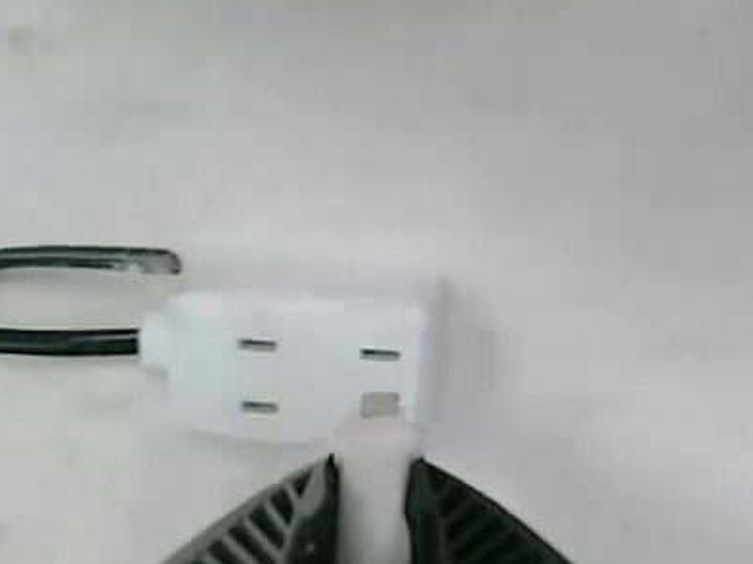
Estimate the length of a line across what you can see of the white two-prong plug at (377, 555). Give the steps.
Physical size ≈ 1.0 cm
Endpoints: (337, 555), (409, 555)
Size in the image = 409 - 337 = 72 px
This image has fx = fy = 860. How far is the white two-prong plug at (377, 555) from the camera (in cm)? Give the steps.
Depth = focal length × physical size / size in the image = 860 × 1.0 / 72 = 11.9 cm
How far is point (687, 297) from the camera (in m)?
0.17
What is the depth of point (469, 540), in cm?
11.2
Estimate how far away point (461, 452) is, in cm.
18.6
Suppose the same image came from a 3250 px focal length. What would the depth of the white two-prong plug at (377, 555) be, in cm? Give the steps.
Depth = focal length × physical size / size in the image = 3250 × 1.0 / 72 = 45.1 cm
